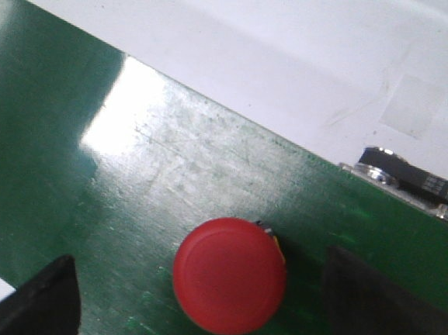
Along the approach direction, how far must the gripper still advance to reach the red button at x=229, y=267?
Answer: 1.4 centimetres ahead.
